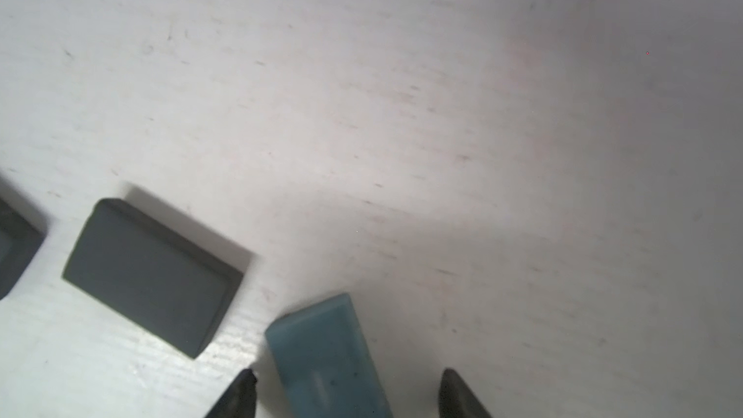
The longest side of the dark eraser near <137, 265> is approximately 4.4 cm.
The distance between the camera and the blue eraser near <336, 396> comes out to 9.0 cm.
Relative to the camera, the dark eraser near <137, 265> sits at a depth of 9.1 cm.
